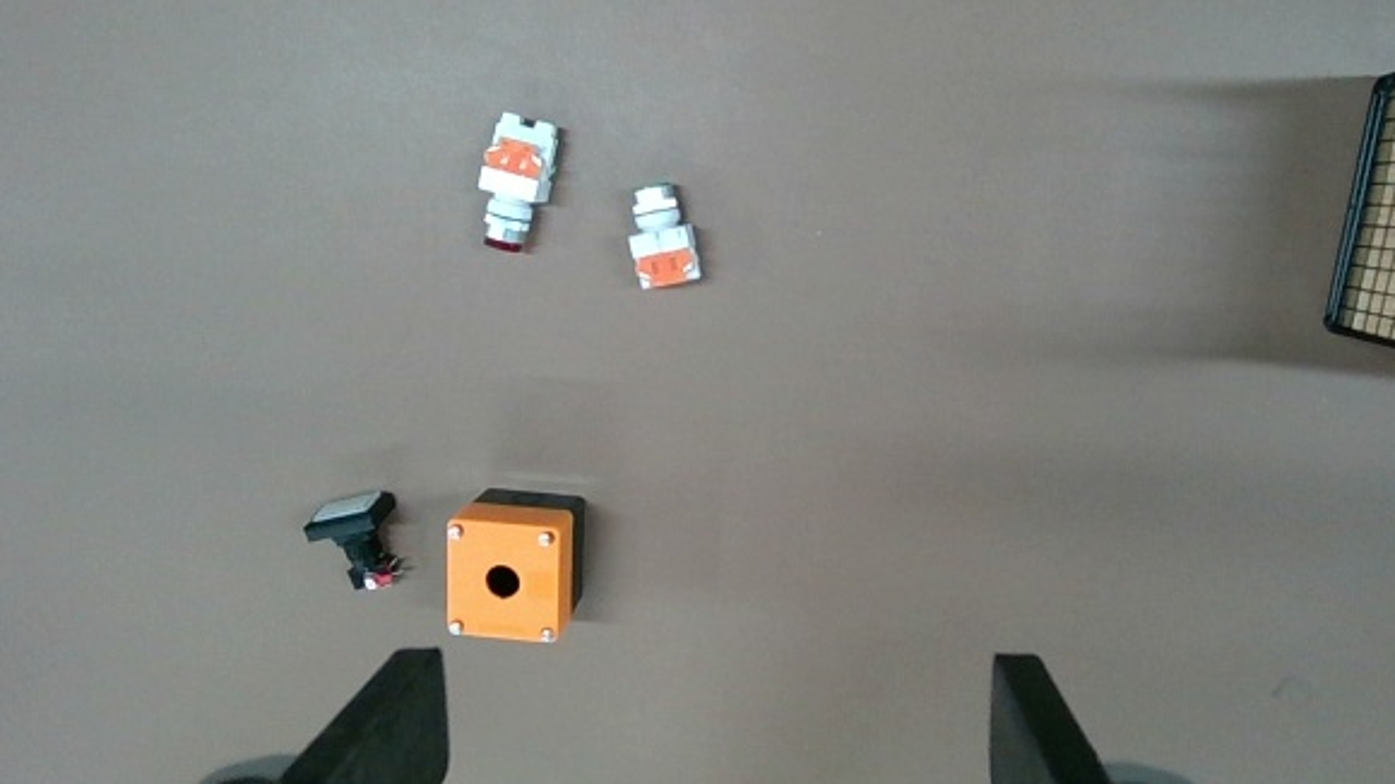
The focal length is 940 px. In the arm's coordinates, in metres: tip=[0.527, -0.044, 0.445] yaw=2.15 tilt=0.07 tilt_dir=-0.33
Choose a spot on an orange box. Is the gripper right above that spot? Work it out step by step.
Orange box: at (515, 542)
Where the gripper would land: (797, 361)
Offset right in the picture ~ -0.174 m
Offset up in the picture ~ -0.104 m
Picture right, in the arm's axes = (cos(yaw), sin(yaw)) = (cos(2.15), sin(2.15)) = (-0.547, 0.837)
Picture up, in the arm's axes = (-sin(yaw), cos(yaw)) = (-0.837, -0.547)
Move = offset right * picture right + offset up * picture up = -0.174 * (-0.547, 0.837) + (-0.104) * (-0.837, -0.547) = (0.182, -0.089) m
Target = tip + move = (0.527, -0.044) + (0.182, -0.089) = (0.709, -0.133) m
Length of the move = sqrt(0.182**2 + (-0.089)**2) = 0.203 m
Lined up (within 0.02 m)? 0.203 >= 0.02, so no
